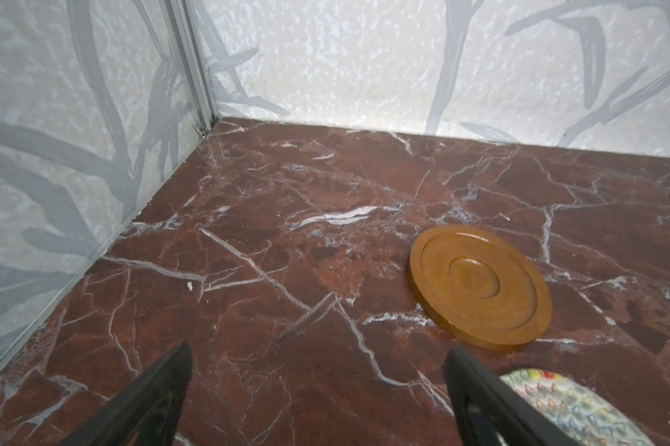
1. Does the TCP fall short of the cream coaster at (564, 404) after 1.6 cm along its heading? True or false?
true
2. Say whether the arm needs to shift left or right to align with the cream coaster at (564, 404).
right
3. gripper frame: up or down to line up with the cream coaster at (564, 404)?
down
